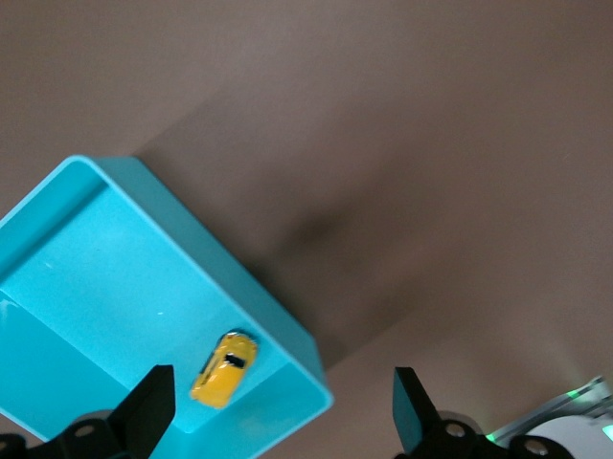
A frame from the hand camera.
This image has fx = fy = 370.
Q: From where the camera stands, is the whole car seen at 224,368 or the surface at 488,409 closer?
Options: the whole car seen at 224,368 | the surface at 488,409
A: the whole car seen at 224,368
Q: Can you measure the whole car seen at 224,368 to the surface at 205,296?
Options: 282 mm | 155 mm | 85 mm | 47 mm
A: 85 mm
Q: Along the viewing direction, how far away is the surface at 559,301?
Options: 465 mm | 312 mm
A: 465 mm
